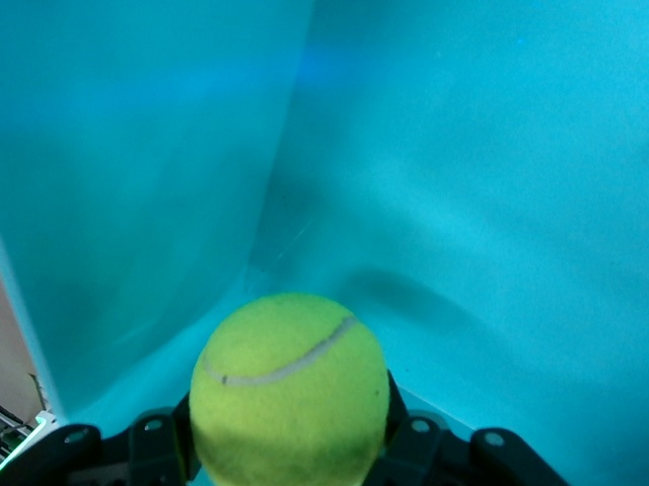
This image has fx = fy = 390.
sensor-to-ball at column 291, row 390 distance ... 11 centimetres
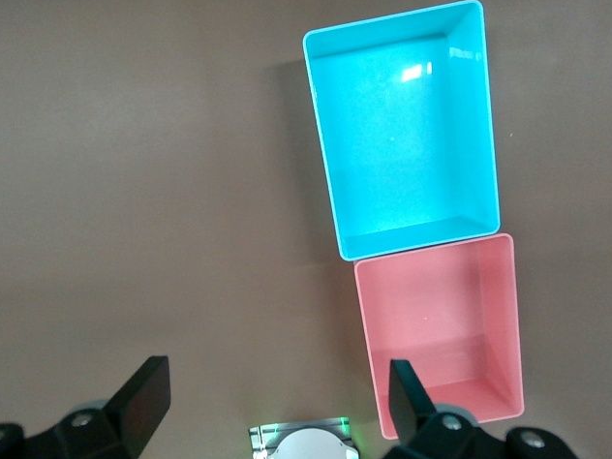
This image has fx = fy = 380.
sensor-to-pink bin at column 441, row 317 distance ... 69 centimetres
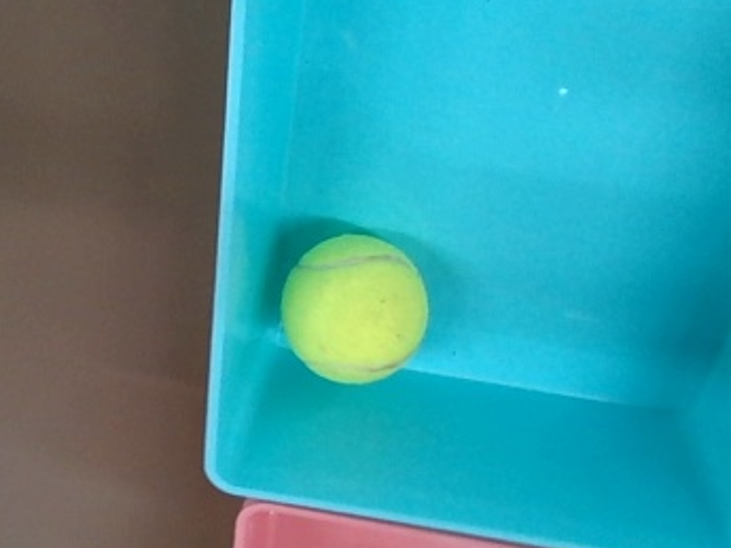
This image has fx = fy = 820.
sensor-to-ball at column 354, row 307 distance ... 34 centimetres
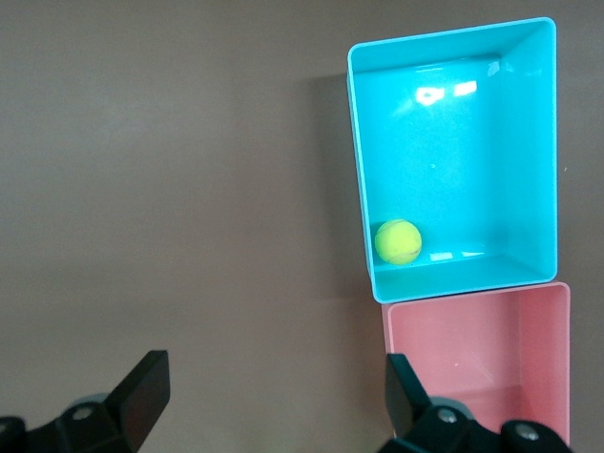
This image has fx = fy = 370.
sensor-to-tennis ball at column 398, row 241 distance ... 51 centimetres
